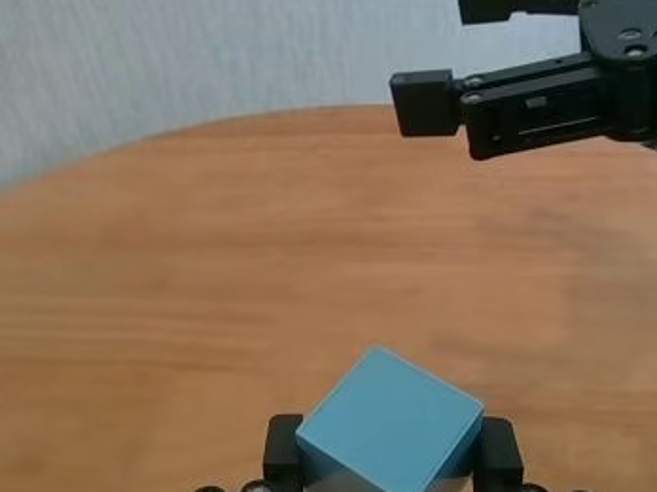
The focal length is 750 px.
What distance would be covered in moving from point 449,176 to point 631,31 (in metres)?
0.225

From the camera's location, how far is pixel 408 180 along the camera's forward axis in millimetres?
424

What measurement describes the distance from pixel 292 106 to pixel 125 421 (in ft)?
1.386

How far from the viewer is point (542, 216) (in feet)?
1.260

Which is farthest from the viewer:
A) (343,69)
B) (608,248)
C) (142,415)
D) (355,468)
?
(343,69)

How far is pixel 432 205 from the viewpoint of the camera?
1.325ft

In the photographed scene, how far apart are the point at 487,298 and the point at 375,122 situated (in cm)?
17.5

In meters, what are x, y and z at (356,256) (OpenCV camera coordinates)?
(0.015, 0.005, 0.380)

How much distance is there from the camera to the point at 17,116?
48.3 centimetres

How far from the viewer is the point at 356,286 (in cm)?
36.4

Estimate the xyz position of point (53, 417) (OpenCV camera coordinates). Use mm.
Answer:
(-120, 75, 326)

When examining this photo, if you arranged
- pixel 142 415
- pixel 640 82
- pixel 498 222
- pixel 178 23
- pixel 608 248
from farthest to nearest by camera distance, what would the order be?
1. pixel 178 23
2. pixel 498 222
3. pixel 608 248
4. pixel 142 415
5. pixel 640 82

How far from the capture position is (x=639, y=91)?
0.627 feet

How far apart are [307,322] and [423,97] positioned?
0.160 metres

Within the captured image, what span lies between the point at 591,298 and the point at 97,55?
36.5 cm

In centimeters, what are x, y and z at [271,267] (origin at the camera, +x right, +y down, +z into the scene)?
(-2.9, 1.1, 38.3)

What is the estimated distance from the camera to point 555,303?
33.6cm

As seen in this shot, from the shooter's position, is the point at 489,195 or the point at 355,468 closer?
the point at 355,468

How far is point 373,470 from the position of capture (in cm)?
15.3

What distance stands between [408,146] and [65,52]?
0.236 metres

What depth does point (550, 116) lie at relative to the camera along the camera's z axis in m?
0.198

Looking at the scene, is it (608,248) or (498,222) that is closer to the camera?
(608,248)

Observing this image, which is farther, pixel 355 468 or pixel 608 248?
pixel 608 248
